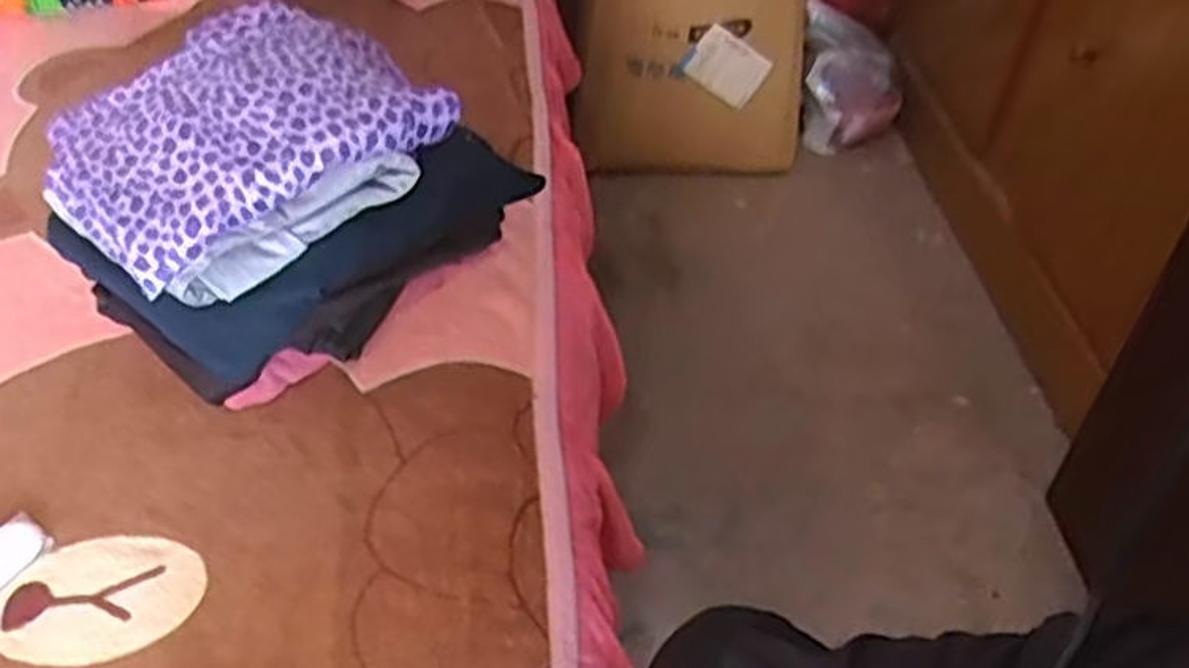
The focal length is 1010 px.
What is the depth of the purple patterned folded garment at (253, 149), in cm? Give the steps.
Opposite edges: (88, 242), (384, 49)
True span ≈ 25.9 cm
Apparent span = √((384 − 88)² + (242 − 49)²) = 353 px
Distance from the camera = focal length × true span ÷ apparent span = 1010 × 25.9 ÷ 353 = 74.1 cm
